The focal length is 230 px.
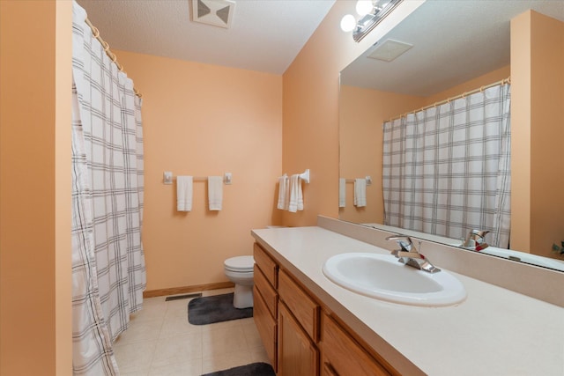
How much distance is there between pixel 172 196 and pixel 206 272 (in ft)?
2.90

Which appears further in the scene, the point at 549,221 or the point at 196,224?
the point at 196,224

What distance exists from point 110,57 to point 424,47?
6.12 feet

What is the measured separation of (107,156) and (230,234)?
1419 millimetres

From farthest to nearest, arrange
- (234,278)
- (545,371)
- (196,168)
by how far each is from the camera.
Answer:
1. (196,168)
2. (234,278)
3. (545,371)

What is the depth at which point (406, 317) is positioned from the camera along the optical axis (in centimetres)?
55

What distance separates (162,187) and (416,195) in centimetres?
223

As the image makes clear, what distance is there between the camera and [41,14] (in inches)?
27.5

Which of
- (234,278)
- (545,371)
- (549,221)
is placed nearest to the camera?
(545,371)

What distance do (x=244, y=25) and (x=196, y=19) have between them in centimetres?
38

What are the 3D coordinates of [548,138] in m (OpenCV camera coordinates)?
(0.79, -0.15, 0.68)

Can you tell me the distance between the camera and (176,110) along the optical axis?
2.36 metres

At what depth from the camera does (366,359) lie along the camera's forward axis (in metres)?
0.54

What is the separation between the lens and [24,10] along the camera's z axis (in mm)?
692

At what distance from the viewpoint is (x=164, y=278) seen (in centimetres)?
234

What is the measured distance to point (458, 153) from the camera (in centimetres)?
92

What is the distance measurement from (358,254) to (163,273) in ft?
6.88

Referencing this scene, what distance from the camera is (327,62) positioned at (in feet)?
5.85

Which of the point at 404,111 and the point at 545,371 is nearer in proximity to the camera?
the point at 545,371

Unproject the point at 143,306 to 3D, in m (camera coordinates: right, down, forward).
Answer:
(-1.26, 1.08, 2.10)

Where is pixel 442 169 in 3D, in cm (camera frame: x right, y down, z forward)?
(69, -8, 98)

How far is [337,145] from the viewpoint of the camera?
66.0 inches

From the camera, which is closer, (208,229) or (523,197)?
(523,197)
